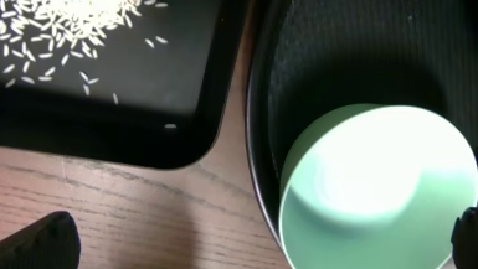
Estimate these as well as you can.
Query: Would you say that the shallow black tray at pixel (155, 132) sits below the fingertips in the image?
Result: no
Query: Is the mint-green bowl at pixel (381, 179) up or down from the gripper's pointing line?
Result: down
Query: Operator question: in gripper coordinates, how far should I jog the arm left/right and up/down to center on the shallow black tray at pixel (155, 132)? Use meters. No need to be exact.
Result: left 0.06 meters, down 0.05 meters
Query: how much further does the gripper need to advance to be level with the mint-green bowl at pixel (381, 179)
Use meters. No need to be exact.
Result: approximately 0.15 meters
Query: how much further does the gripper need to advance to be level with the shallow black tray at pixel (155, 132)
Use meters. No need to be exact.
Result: approximately 0.13 meters
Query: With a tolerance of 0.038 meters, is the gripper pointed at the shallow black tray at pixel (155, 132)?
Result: no
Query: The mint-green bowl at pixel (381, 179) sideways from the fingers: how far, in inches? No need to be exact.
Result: right 3 inches
